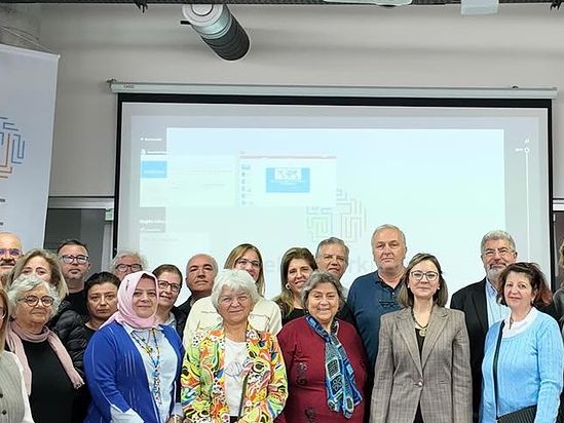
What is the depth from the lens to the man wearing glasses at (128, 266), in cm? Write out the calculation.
Opposite edges: (111, 271), (143, 257)
Real span across the view ≈ 18.6 cm
Apparent span = √((143 - 111)² + (271 - 257)²) = 35 px
Focal length ≈ 840 px
Depth = focal length × real span / apparent span = 840 × 18.6 / 35 = 446.4 cm
